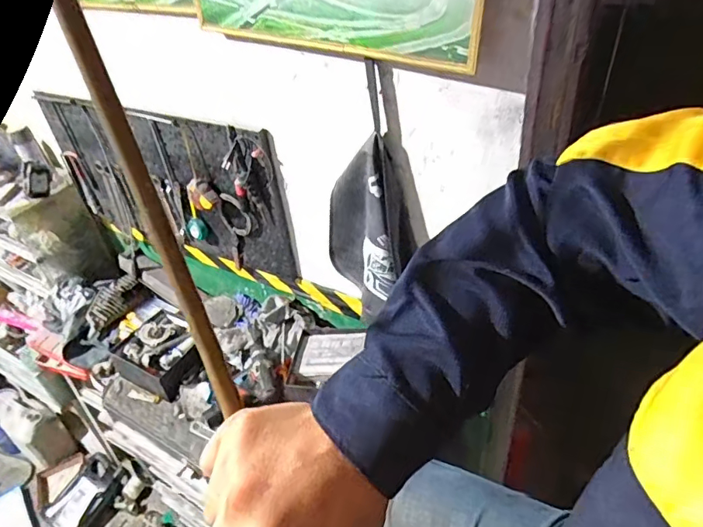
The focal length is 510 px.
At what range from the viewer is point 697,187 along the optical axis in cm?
25.3

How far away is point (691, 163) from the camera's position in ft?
0.857

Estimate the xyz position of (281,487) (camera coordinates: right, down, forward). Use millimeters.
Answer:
(-37, 117, 267)

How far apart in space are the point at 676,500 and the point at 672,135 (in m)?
0.189

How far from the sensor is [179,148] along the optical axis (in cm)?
132.9

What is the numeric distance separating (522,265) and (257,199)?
1.021 metres

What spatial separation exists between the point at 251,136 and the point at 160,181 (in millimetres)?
458

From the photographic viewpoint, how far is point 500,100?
83.2cm

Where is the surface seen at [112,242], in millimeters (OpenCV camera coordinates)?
(-882, -76, 1885)

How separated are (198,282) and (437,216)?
1015 mm

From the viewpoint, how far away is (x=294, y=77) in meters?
1.067

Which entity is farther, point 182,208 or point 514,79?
point 182,208

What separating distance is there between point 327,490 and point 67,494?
7.700 ft

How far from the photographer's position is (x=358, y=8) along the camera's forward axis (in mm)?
835

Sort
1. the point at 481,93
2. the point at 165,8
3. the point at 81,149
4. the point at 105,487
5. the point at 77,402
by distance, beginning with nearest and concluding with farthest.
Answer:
the point at 481,93
the point at 165,8
the point at 81,149
the point at 77,402
the point at 105,487

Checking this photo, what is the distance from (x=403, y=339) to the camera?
0.308 metres

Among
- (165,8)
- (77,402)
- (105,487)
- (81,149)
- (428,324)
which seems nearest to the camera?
(428,324)

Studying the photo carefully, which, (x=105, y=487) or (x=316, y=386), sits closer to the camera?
(x=316, y=386)

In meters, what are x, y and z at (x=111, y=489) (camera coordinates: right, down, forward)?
(-1.046, 0.986, 2.228)

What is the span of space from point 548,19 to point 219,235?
3.366ft

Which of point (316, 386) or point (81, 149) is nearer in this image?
point (316, 386)

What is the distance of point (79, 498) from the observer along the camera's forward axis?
2105mm

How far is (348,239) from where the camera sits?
3.820ft
